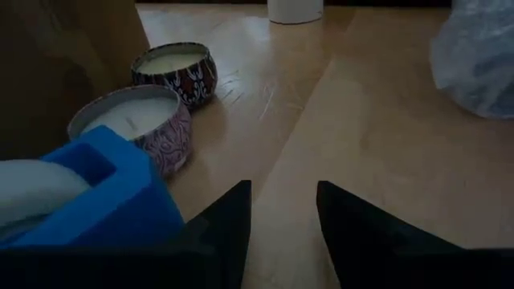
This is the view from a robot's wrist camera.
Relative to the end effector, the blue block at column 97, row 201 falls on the left.
